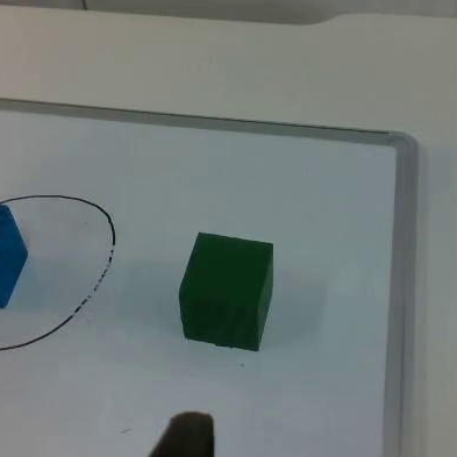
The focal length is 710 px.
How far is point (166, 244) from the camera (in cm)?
50.0
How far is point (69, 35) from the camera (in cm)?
69.1
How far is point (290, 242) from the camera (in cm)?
49.7
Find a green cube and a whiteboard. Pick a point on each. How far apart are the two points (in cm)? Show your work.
Green cube: at (228, 278), depth ≈ 41.1 cm
Whiteboard: at (29, 436), depth ≈ 40.4 cm
Difference across the image ≈ 14.4 cm
Depth difference = 41.1 - 40.4 = 0.7 cm
Straight-line distance = √(difference across the image² + depth difference²) = √(14.4² + 0.7²) = 14.4 cm
